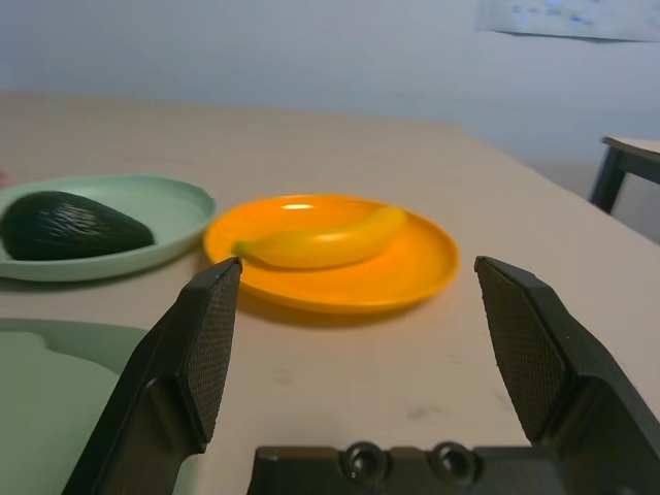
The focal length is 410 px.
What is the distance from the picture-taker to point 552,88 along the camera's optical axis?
3.478 feet

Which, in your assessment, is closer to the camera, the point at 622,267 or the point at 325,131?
the point at 622,267

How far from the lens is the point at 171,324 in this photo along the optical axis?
9.4 centimetres

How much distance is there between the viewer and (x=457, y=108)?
106.0 cm

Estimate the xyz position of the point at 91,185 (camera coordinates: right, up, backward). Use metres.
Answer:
(-0.237, 0.063, -0.411)

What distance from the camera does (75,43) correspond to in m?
0.934

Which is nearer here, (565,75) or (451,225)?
(451,225)

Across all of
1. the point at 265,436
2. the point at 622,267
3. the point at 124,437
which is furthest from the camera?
the point at 622,267

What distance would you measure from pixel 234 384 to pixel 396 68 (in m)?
0.979

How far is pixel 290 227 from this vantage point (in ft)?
1.186

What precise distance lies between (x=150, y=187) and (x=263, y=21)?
0.701 meters

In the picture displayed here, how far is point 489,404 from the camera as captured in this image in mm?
201

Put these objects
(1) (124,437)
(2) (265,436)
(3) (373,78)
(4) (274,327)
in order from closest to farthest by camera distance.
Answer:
(1) (124,437), (2) (265,436), (4) (274,327), (3) (373,78)

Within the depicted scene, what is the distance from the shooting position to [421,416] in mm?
194

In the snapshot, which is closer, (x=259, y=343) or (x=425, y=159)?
(x=259, y=343)

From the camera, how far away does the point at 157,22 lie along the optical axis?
3.032 feet

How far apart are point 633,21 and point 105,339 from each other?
4.427 ft

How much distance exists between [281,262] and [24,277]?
16.7 centimetres

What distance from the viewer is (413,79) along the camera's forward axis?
102.4cm

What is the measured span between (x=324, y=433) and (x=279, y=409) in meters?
0.024

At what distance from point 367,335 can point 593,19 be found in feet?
3.856

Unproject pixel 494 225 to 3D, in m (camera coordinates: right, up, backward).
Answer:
(0.171, 0.022, -0.409)

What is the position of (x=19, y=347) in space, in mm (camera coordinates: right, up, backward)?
(-163, -53, -215)
